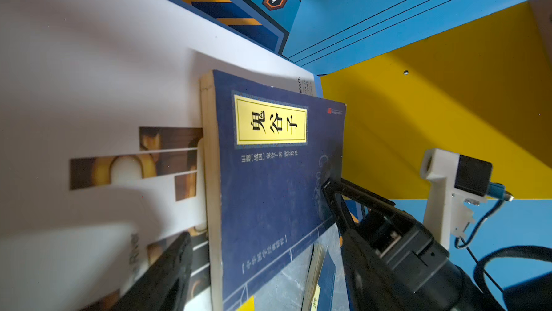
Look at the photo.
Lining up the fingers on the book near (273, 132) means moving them five millimetres right and eleven millimetres up.
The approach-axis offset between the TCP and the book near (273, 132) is seventy-nine millimetres.
